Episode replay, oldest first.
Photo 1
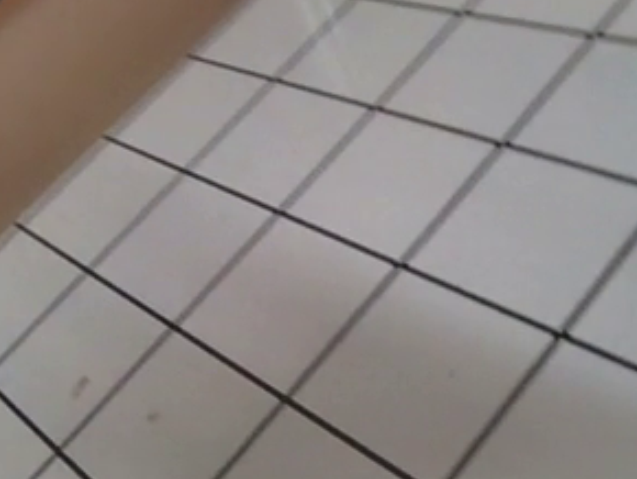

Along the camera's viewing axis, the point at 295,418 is 44.9 centimetres out.
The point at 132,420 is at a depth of 48.4 centimetres.
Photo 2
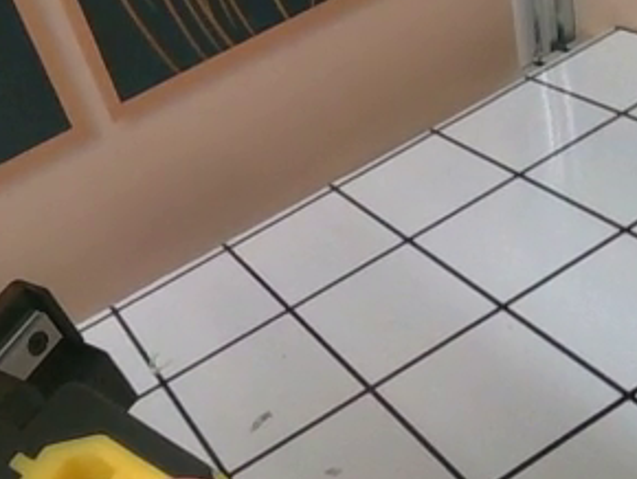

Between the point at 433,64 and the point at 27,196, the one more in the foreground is the point at 27,196.
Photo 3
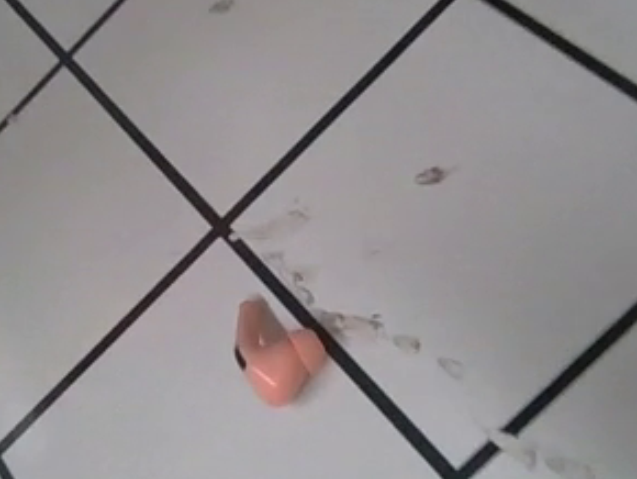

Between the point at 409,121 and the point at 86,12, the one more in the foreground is the point at 409,121.
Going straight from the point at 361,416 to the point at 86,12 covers 18.2 centimetres.
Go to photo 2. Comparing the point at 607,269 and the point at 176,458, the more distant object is the point at 607,269.
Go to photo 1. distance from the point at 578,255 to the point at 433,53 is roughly 21.0 centimetres
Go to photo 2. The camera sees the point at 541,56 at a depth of 85.7 centimetres.
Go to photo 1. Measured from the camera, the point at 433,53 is 60.9 centimetres away.
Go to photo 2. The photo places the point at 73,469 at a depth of 16.1 centimetres.
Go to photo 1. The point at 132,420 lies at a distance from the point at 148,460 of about 3.0 centimetres.
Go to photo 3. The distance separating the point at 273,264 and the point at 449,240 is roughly 5.0 centimetres.
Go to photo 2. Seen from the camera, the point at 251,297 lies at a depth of 62.1 centimetres.
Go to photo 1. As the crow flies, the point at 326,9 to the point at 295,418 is 36.6 centimetres.
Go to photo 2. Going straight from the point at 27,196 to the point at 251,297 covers 19.9 centimetres.
